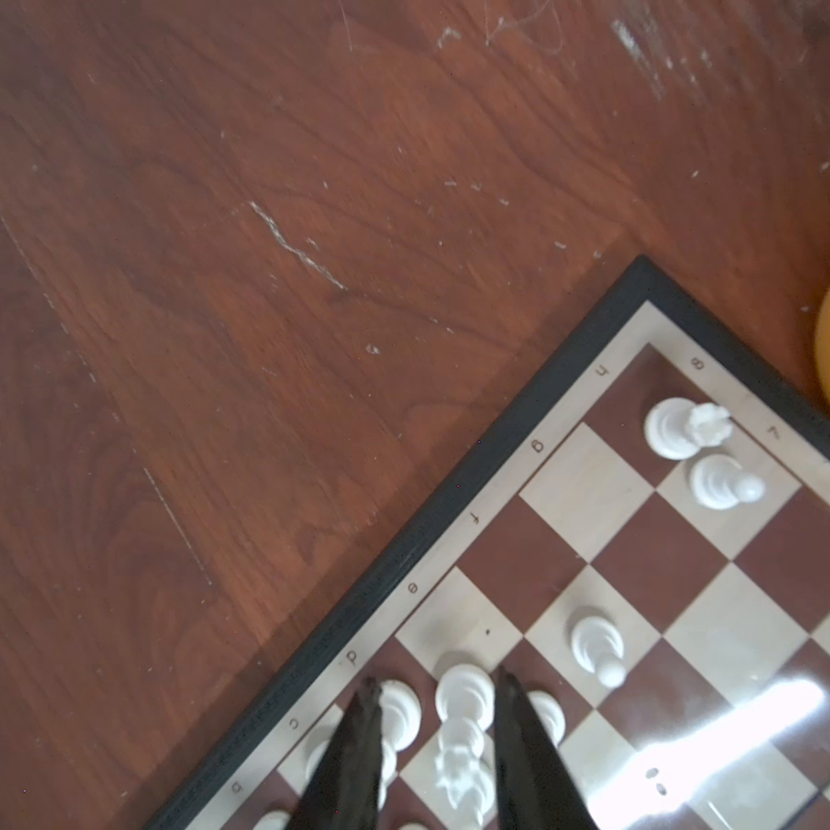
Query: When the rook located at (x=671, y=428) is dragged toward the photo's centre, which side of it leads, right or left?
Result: left
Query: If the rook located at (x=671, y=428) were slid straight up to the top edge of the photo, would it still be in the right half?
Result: yes
